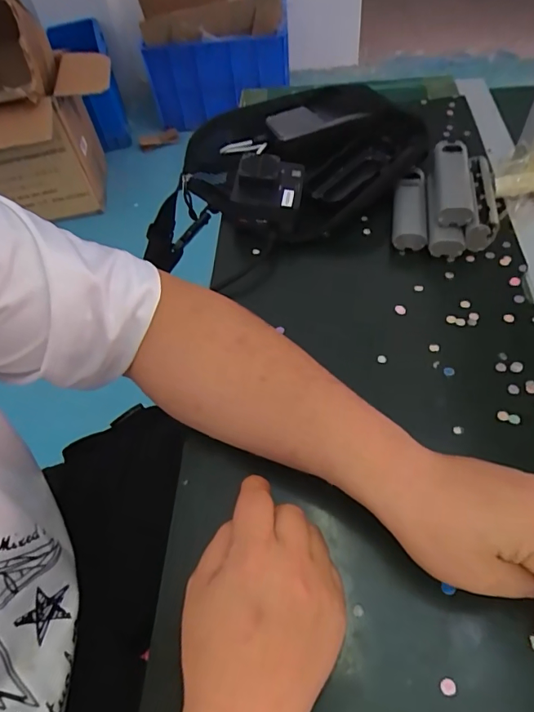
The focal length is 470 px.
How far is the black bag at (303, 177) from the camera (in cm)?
54.2
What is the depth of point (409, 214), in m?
0.466
